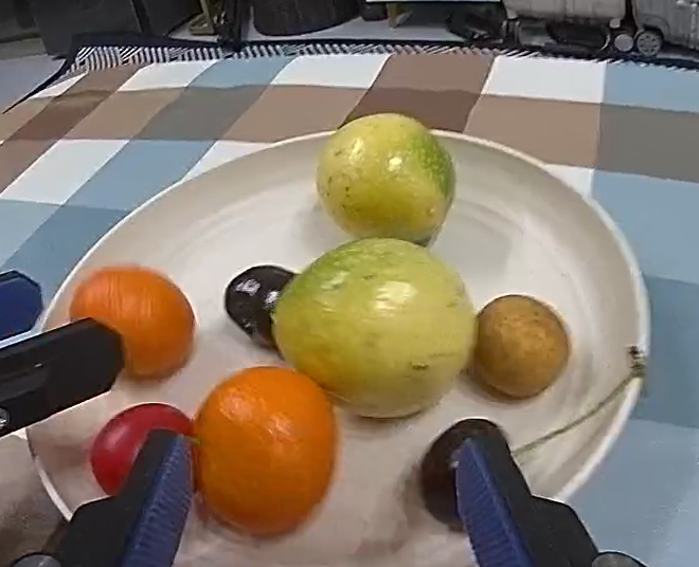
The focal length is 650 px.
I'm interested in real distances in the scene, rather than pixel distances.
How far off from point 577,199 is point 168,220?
15.8cm

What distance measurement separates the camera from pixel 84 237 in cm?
29.7

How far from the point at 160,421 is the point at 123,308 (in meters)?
0.039

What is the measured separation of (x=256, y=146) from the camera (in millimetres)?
330

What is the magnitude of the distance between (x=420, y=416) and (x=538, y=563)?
107mm

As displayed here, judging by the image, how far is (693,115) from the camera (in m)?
0.287

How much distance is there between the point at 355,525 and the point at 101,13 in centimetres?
207.0

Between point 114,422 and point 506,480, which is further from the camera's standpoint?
point 114,422

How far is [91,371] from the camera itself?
0.488 ft

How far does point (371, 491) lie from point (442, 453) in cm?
3.0

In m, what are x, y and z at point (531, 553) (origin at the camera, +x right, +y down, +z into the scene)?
(0.025, 0.037, 0.082)

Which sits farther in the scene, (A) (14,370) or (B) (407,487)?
(B) (407,487)

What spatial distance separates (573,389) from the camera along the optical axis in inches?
7.02

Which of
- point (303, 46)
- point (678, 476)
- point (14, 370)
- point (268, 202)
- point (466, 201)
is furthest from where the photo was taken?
point (303, 46)

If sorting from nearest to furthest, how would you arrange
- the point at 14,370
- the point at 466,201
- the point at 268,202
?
the point at 14,370 < the point at 466,201 < the point at 268,202

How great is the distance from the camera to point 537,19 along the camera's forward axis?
4.579ft

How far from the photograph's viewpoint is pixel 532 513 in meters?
0.092

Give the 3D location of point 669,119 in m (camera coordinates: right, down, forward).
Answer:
(0.160, -0.082, 0.289)

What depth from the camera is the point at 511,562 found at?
0.282ft

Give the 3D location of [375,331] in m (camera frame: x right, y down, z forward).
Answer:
(0.006, 0.012, 0.158)

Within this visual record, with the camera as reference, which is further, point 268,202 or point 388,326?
point 268,202

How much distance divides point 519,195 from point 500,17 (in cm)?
138.7

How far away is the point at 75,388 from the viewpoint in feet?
0.479
